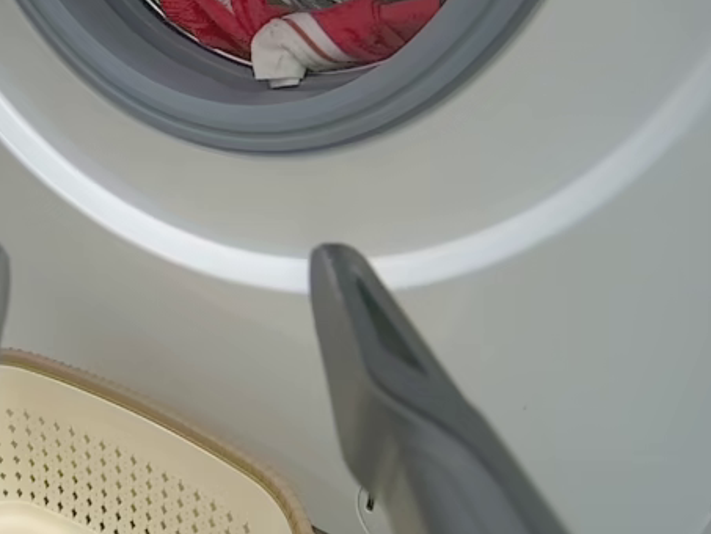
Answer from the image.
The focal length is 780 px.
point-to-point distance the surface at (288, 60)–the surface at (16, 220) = 0.202m
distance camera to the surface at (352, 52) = 0.417m
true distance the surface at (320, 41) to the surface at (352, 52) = 0.017m
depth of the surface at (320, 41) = 0.417m
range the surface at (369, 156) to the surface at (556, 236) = 0.085m
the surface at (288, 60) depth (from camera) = 0.426m
